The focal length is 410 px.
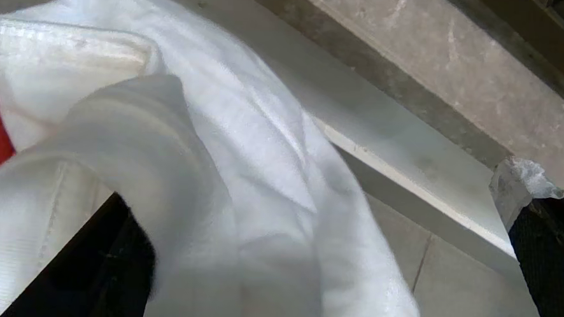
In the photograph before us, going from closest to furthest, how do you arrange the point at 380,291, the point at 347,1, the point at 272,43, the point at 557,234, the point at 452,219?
1. the point at 557,234
2. the point at 380,291
3. the point at 347,1
4. the point at 272,43
5. the point at 452,219

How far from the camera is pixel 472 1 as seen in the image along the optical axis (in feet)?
1.166

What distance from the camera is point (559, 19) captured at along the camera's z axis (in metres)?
0.333

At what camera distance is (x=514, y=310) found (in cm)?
68.3

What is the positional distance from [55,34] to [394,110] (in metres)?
0.354

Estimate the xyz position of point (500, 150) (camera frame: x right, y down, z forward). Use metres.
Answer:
(0.200, -0.007, 0.367)

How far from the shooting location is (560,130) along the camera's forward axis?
0.390 metres

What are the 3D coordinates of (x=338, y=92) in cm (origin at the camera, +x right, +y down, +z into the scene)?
(6.2, -7.2, 45.3)

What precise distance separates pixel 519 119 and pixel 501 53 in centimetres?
6.4

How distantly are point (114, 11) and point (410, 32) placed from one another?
0.259 meters

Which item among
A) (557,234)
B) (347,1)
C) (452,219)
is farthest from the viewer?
(452,219)

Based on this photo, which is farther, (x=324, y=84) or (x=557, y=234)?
(x=324, y=84)

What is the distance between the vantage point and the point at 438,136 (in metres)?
0.443

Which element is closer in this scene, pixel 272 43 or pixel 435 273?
pixel 272 43

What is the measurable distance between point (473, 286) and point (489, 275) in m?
0.041

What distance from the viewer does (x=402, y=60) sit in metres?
0.337

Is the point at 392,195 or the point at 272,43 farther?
the point at 392,195

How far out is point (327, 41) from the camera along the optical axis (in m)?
0.346

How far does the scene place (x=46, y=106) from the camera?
135mm

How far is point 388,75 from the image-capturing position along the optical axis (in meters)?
0.349

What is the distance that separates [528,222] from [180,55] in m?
0.120

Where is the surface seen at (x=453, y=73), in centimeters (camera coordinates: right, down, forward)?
(14.8, -7.4, 35.3)

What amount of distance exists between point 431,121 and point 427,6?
0.325ft
